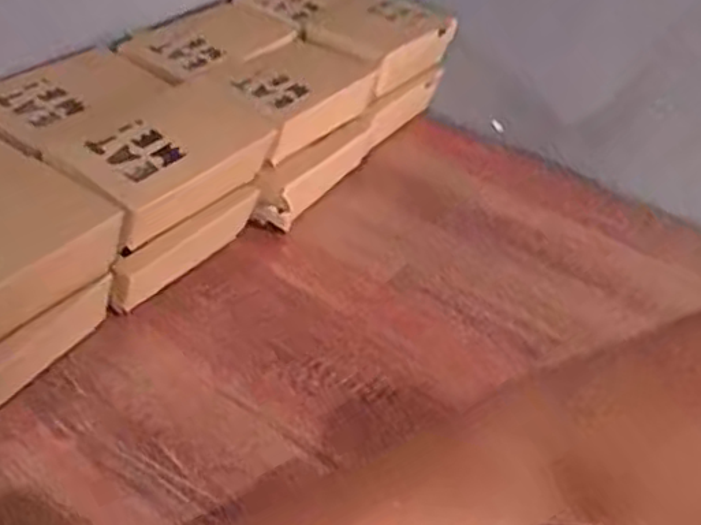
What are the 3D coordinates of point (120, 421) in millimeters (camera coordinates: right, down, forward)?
(-149, 103, 499)

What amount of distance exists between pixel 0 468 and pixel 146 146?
0.782 ft

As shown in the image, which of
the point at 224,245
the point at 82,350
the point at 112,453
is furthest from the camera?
the point at 224,245

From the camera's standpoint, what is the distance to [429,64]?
83.1 centimetres

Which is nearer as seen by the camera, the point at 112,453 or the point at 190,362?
the point at 112,453

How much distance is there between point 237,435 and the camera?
0.504 meters

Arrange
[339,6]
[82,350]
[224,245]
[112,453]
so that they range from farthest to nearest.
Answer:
1. [339,6]
2. [224,245]
3. [82,350]
4. [112,453]

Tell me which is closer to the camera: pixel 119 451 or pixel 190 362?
pixel 119 451

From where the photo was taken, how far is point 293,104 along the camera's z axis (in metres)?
0.648

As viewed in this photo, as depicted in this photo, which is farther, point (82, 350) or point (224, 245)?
point (224, 245)

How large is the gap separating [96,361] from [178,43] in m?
0.324

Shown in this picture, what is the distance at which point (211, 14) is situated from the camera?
2.531 feet

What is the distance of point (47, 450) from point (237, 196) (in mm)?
245

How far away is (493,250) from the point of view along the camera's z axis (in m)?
0.688

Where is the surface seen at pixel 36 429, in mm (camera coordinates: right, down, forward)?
(-198, 105, 479)

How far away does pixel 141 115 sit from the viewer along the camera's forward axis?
57.4cm

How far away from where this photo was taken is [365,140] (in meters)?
0.759

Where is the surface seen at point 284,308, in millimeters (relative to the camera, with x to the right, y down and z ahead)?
(-50, 35, 601)

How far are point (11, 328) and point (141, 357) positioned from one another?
103 mm

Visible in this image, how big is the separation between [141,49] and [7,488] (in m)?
0.400

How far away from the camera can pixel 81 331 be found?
20.47 inches

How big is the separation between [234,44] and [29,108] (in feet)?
0.689

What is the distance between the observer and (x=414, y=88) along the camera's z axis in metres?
0.826
